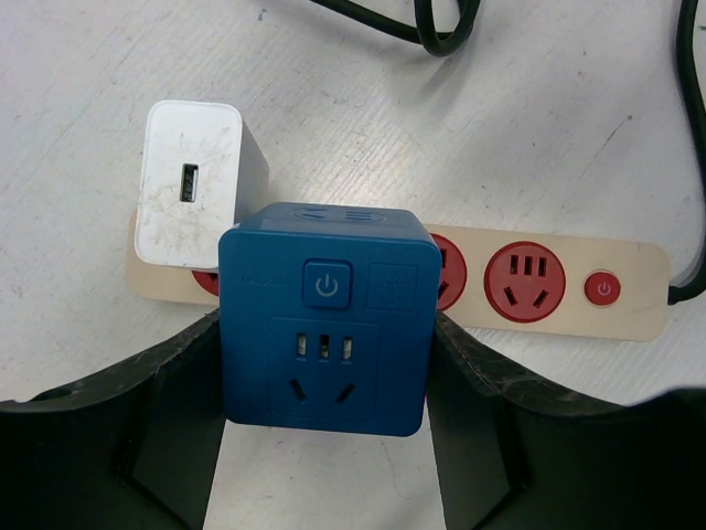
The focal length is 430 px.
ok so the point at (573, 481) and the point at (478, 272), which one is further away from the camera in this shot
The point at (478, 272)

how far away is the point at (461, 67) from the camera in this shot
~0.226 meters

How much is the distance from the point at (631, 370) to the point at (573, 481)?
~0.208 meters

Would the point at (631, 370) be more than 0.4 meters from the camera in this shot?
Nope

Tell me the distance between the camera and the point at (635, 479).
~0.044 meters

